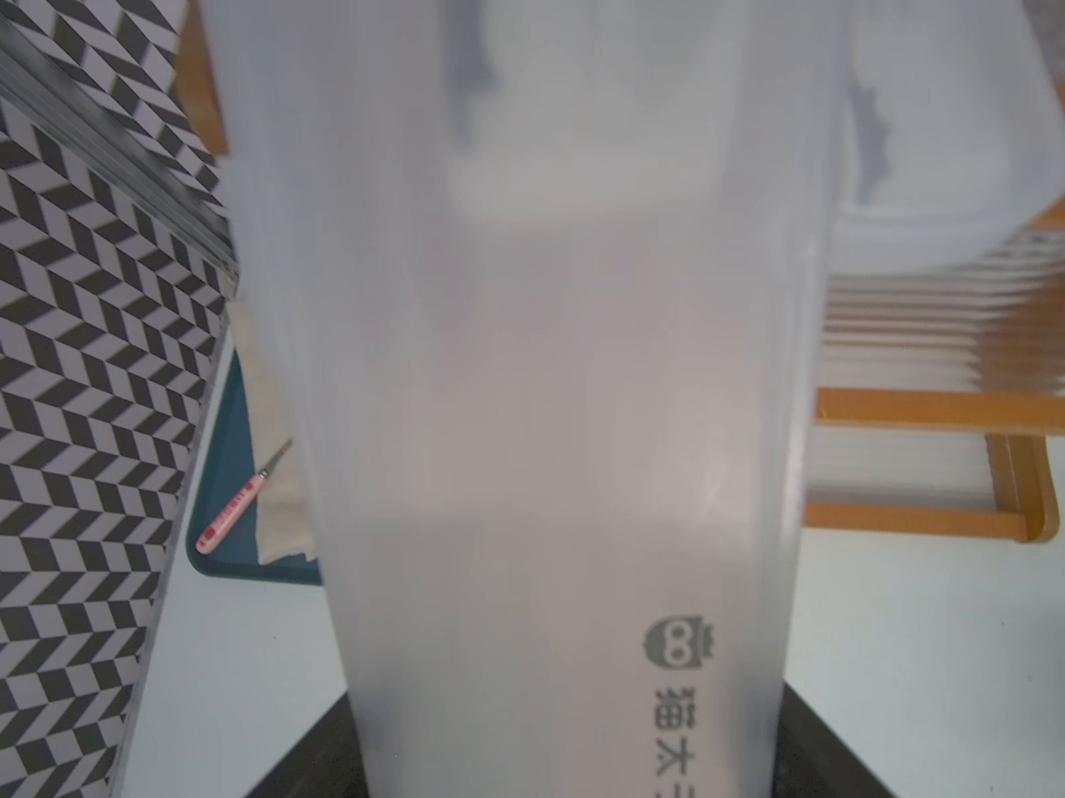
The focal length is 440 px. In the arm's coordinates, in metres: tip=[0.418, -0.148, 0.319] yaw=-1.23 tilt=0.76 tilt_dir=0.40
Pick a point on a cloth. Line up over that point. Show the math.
Cloth: pixel (284, 533)
Where the gripper would land: (567, 597)
Error right in the picture: about -0.269 m
Error up in the picture: about 0.052 m
Picture right, in the arm's axes = (cos(yaw), sin(yaw)) = (cos(-1.23), sin(-1.23)) = (0.334, -0.942)
Picture up, in the arm's axes = (-sin(yaw), cos(yaw)) = (0.942, 0.334)
Move = error right * picture right + error up * picture up = -0.269 * (0.334, -0.942) + 0.052 * (0.942, 0.334) = (-0.041, 0.271) m
Target = tip + move = (0.418, -0.148) + (-0.041, 0.271) = (0.377, 0.123) m
Distance to move = sqrt((-0.041)^2 + 0.271^2) = 0.274 m
Lined up to begin with (within 0.02 m)? 0.274 >= 0.02, so no
